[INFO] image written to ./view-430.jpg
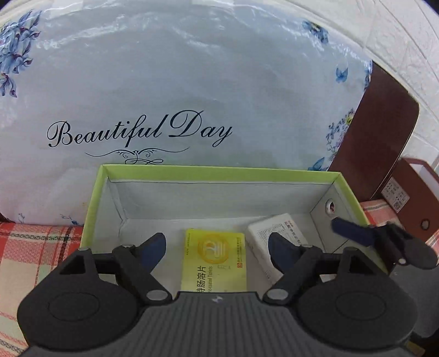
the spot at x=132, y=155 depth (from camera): 0.176 meters
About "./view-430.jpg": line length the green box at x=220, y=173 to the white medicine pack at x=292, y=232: 0.125 meters
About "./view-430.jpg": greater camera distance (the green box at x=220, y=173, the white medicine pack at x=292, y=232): the white medicine pack
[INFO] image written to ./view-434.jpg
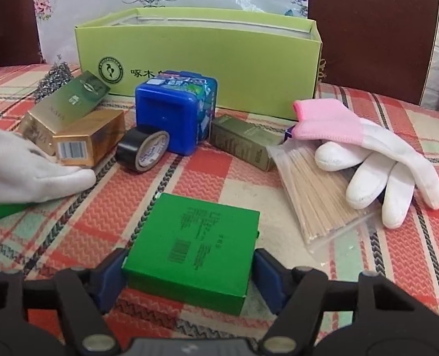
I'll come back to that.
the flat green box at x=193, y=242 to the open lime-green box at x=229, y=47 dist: 0.218 meters
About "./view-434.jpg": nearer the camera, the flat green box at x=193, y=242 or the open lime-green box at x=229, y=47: the flat green box
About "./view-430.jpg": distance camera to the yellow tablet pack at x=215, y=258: 0.202 meters
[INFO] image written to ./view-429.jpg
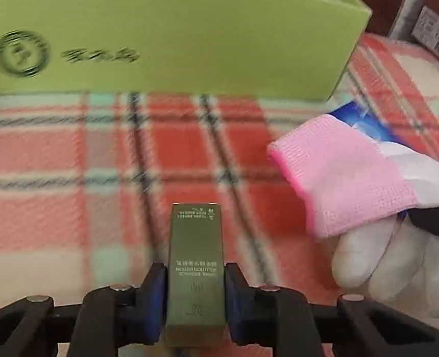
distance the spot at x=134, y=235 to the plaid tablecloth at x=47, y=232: 0.043 meters
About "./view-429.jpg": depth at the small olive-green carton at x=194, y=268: 0.133 meters
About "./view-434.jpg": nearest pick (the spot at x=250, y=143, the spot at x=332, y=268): the spot at x=332, y=268
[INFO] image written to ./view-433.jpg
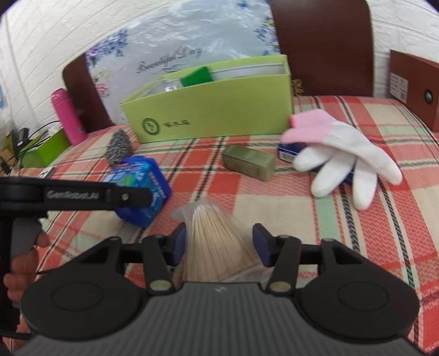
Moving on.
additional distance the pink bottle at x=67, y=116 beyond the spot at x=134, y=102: 0.185 meters
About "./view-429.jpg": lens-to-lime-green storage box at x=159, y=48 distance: 0.226 meters
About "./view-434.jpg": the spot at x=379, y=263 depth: 0.174 meters
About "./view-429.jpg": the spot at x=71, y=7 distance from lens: 0.188 meters
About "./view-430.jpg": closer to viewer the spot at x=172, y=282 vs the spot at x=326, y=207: the spot at x=172, y=282
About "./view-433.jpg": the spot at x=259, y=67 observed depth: 0.353 meters
